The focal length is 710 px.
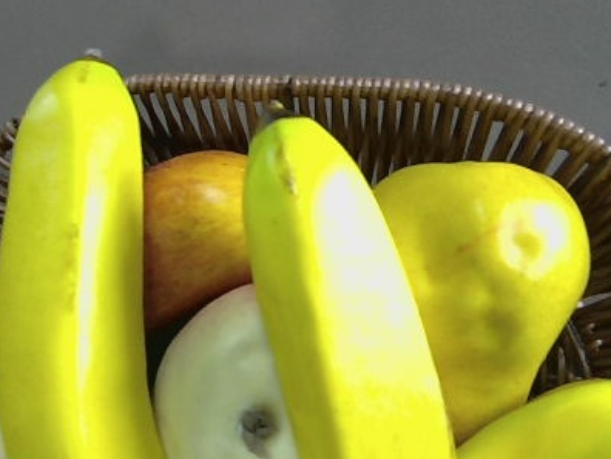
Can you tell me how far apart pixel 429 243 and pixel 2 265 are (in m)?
0.121

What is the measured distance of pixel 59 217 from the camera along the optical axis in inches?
7.74

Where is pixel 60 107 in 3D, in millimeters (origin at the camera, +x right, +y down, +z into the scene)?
(-75, -37, 212)

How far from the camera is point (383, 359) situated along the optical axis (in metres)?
0.175

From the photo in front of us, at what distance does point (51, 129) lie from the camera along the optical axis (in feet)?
0.685

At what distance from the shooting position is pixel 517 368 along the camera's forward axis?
0.208 m

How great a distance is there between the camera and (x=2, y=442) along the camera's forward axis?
0.700 feet

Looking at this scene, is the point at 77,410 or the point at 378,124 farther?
the point at 378,124

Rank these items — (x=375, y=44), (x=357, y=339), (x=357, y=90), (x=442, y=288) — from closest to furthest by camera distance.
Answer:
(x=357, y=339), (x=442, y=288), (x=357, y=90), (x=375, y=44)

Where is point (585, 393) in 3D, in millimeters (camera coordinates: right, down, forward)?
(80, 47, 211)

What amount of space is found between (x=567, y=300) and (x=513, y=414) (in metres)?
0.037

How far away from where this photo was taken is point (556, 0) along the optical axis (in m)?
0.279

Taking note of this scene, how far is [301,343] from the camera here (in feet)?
0.575

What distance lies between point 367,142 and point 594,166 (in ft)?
0.246

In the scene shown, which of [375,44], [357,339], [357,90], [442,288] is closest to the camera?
[357,339]

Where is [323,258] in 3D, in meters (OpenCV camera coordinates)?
(0.004, 0.007, 0.174)

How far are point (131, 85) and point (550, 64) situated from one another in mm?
159

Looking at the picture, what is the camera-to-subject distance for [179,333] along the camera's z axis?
0.768ft

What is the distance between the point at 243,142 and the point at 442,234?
0.102m

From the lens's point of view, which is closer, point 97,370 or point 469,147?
point 97,370

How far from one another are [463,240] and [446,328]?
0.025 meters

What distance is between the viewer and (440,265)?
0.197 meters

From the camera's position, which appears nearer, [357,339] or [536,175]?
[357,339]
